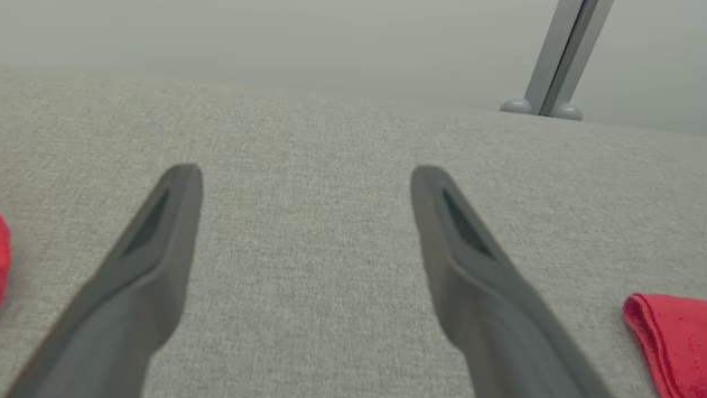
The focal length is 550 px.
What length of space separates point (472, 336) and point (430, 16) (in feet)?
2.10

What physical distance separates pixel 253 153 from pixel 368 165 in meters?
0.07

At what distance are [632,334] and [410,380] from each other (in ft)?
0.35

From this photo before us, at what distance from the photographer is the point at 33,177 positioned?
11.29 inches

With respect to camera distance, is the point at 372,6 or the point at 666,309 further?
the point at 372,6

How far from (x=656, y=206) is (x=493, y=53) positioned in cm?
40.5

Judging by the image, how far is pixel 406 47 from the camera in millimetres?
692

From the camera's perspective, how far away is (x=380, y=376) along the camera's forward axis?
0.723 ft

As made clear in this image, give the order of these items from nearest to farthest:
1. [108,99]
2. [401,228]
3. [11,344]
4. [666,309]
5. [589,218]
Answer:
1. [11,344]
2. [666,309]
3. [401,228]
4. [589,218]
5. [108,99]

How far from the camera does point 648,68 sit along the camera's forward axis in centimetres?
71.7

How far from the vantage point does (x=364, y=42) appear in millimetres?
686

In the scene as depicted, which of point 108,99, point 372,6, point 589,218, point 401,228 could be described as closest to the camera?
point 401,228

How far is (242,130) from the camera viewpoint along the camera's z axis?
355 millimetres

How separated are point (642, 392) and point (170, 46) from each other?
2.105 ft

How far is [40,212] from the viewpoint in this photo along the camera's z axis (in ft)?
0.87

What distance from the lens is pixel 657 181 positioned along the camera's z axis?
0.37 m

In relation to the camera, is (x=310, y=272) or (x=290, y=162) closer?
(x=310, y=272)

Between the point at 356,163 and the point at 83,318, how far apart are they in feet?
0.89

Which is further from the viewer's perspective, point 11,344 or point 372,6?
point 372,6

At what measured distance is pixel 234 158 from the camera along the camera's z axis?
324 millimetres

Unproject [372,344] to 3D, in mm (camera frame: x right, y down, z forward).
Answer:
(7, 59, 231)

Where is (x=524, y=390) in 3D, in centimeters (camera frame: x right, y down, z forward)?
(2.0, 2.2, 6.8)

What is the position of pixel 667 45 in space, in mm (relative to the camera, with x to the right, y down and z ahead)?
(394, -193, 694)
